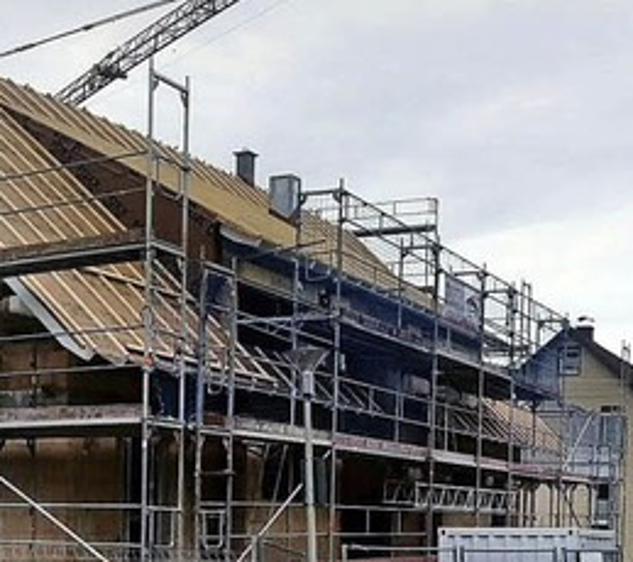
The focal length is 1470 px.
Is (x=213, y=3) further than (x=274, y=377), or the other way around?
(x=213, y=3)

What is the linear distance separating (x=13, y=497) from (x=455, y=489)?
10004 mm

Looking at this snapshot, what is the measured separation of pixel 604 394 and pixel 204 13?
1719 cm

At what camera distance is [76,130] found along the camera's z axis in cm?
2344

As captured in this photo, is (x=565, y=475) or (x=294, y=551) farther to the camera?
(x=565, y=475)

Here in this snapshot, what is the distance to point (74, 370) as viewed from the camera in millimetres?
16313

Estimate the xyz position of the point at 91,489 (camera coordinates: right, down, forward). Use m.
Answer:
(-2.62, 2.43, 16.93)

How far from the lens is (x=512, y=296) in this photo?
88.1 ft

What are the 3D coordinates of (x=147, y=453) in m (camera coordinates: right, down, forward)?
(-1.79, 1.82, 15.46)

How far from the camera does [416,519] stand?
25.1 meters

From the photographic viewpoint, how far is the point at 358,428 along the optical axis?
22.7 metres

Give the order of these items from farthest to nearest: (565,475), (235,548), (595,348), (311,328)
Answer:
(595,348)
(565,475)
(311,328)
(235,548)

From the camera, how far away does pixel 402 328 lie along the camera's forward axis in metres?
24.0

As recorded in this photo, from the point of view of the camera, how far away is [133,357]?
15.7 meters

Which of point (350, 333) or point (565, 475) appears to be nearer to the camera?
point (350, 333)

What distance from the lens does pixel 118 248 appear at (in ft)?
49.9

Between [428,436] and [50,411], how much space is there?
29.2 feet

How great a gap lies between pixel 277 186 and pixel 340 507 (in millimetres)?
8145

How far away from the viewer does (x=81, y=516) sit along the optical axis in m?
16.9

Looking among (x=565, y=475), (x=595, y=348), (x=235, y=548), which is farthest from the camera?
(x=595, y=348)

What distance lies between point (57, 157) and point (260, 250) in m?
3.35

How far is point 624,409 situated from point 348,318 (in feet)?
64.7

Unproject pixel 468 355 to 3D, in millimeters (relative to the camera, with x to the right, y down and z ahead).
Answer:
(2667, 1323, 26094)
